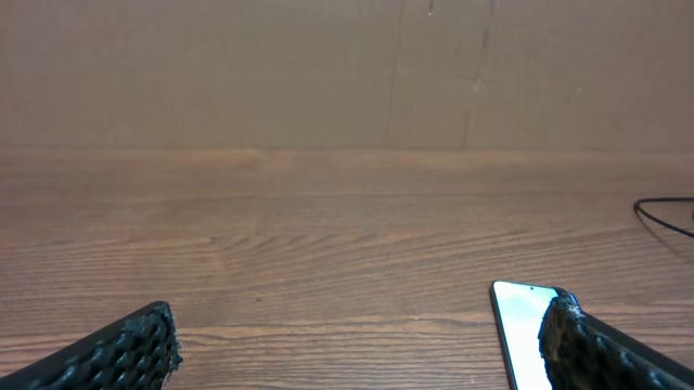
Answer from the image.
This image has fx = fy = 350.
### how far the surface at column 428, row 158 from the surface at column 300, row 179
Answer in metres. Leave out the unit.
0.225

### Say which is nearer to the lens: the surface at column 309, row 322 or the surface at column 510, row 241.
surface at column 309, row 322

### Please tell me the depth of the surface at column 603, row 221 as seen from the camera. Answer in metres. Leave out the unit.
0.456

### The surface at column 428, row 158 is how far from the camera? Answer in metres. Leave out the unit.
0.599

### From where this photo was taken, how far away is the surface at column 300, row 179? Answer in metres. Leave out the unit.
0.516

